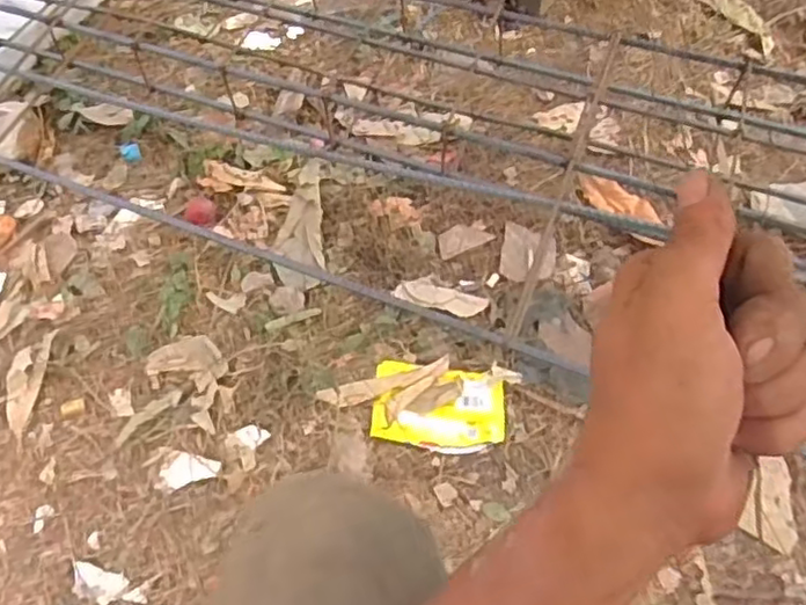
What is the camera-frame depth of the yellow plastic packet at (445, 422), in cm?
83.1
